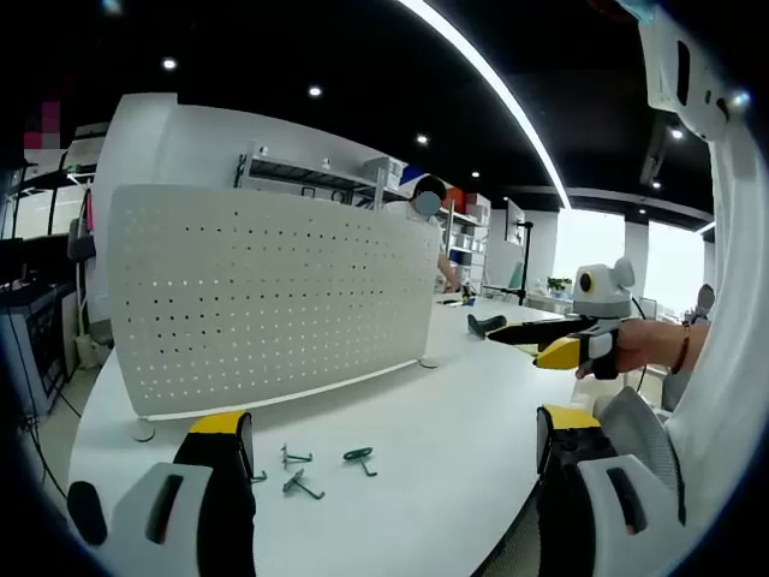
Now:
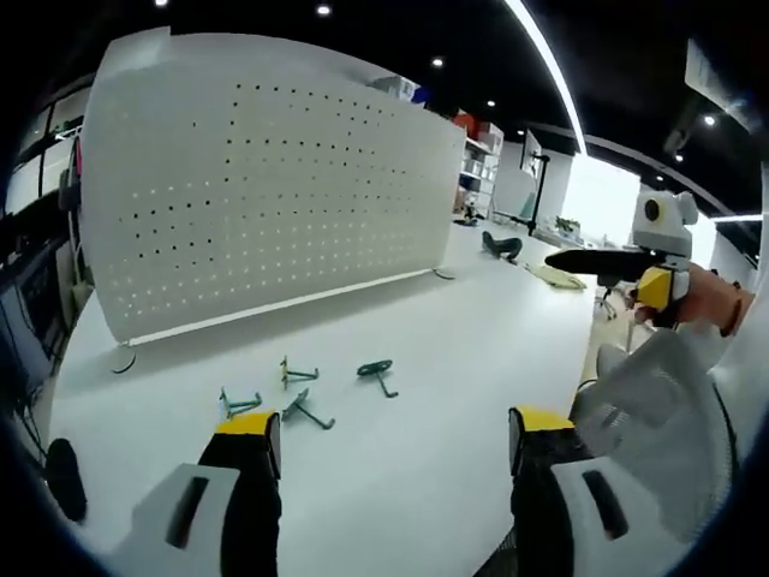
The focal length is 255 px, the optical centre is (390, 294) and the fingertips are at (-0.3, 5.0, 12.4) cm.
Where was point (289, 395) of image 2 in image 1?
[289, 473]
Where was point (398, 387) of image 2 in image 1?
[378, 468]
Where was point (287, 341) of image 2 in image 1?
[287, 431]
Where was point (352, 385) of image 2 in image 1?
[340, 467]
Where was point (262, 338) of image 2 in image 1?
[265, 425]
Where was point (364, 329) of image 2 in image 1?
[352, 420]
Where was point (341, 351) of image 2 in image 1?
[332, 440]
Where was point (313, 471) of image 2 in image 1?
[307, 530]
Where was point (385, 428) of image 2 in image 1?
[366, 500]
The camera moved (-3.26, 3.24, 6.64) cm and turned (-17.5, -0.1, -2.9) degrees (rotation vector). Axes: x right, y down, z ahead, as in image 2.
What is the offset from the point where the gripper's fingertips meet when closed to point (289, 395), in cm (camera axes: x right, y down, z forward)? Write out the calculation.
Match in image 1: (289, 473)
Lens distortion: too large to triangulate
Depth ~ 24.3 cm
Right of the camera ~ -10.8 cm
Down from the camera ~ 10.9 cm
From the fingertips = (right, down, depth) - fingertips = (-10.8, 10.9, 24.3) - (-0.3, 5.0, 12.4) = (-10.5, 5.9, 11.9) cm
Between the fingers? no
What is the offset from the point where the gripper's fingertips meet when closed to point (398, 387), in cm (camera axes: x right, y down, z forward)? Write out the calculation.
Match in image 1: (378, 468)
Lens distortion: too large to triangulate
Depth ~ 28.2 cm
Right of the camera ~ 0.9 cm
Down from the camera ~ 10.8 cm
From the fingertips = (right, down, depth) - fingertips = (0.9, 10.8, 28.2) - (-0.3, 5.0, 12.4) = (1.2, 5.8, 15.8) cm
Between the fingers? no
